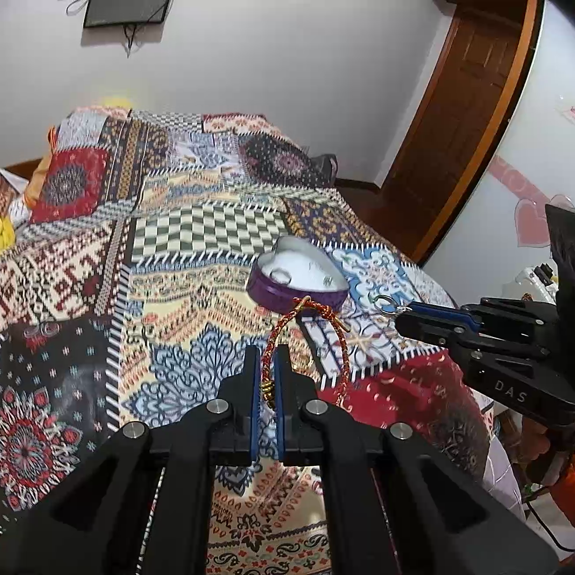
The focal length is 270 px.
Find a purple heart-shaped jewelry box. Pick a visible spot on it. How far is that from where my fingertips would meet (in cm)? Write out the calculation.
Where the fingertips would meet: at (268, 355), depth ≈ 13.1 cm
Purple heart-shaped jewelry box: at (296, 270), depth ≈ 28.4 cm
Forward = object depth - fingertip depth = 28.4 - 13.1 = 15.3 cm
Right of the fingertips ≈ 2.9 cm
Down from the fingertips ≈ -5.0 cm
Straight-line distance = √(forward² + right² + down²) = √(15.3² + 2.9² + (-5.0)²) = 16.4 cm
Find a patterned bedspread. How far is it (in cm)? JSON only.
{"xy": [116, 312], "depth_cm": 21.7}
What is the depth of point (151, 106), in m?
1.109
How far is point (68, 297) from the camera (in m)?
0.214
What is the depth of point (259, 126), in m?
0.762
